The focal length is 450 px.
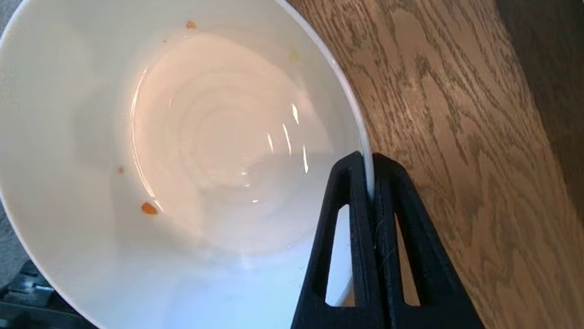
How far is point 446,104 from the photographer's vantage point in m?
0.589

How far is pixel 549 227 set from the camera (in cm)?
60.8

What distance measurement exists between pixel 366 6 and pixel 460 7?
0.122 metres

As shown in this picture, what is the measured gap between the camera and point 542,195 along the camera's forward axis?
0.599m

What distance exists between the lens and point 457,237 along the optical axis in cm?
62.0

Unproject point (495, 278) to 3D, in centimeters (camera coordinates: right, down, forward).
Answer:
(30.1, 16.9, 62.9)

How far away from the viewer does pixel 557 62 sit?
22.23 inches

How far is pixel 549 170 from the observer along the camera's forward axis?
0.591 m

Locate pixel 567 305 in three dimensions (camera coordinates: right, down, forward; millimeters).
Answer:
(417, 213, 628)

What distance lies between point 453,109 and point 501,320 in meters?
0.330

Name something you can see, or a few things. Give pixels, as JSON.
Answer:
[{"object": "dish", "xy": [165, 153]}]

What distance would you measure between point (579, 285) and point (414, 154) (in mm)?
326

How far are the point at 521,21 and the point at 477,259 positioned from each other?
332mm

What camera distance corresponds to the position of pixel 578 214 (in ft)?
1.970

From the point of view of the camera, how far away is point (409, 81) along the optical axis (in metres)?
0.589
